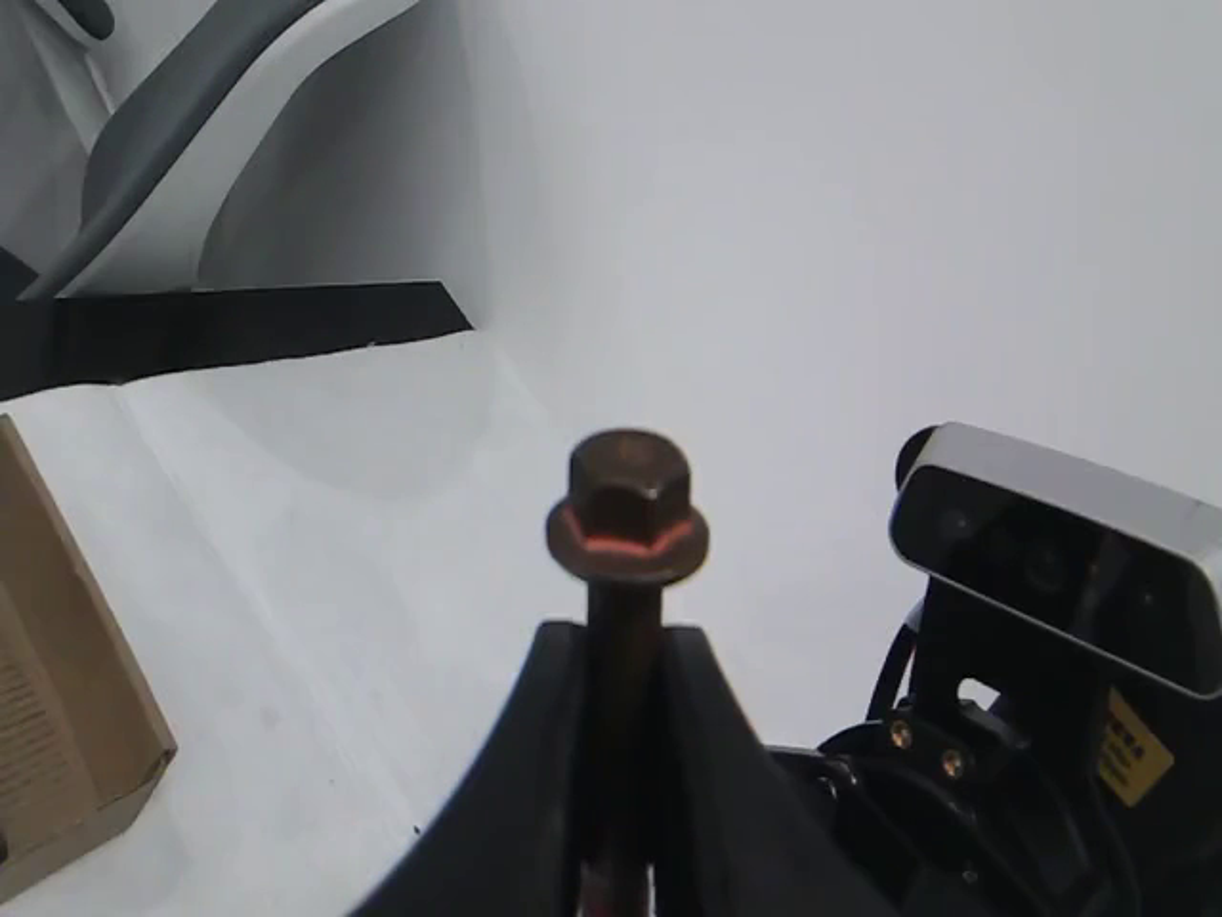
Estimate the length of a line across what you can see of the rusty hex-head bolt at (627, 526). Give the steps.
Actual span ≈ 1.7 cm
Edge pixels: (624, 583), (633, 430)
Apparent span = √((633 - 624)² + (583 - 430)²) = 153 px
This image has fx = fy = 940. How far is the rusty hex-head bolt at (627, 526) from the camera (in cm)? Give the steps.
Distance from the camera = focal length · actual span / apparent span = 940 · 1.7 / 153 = 10.4 cm
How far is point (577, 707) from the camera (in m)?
0.097
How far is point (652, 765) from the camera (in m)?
0.106
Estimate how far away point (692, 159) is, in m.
0.534
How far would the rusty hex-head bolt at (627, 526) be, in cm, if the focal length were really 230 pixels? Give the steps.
Distance from the camera = focal length · actual span / apparent span = 230 · 1.7 / 153 = 2.6 cm
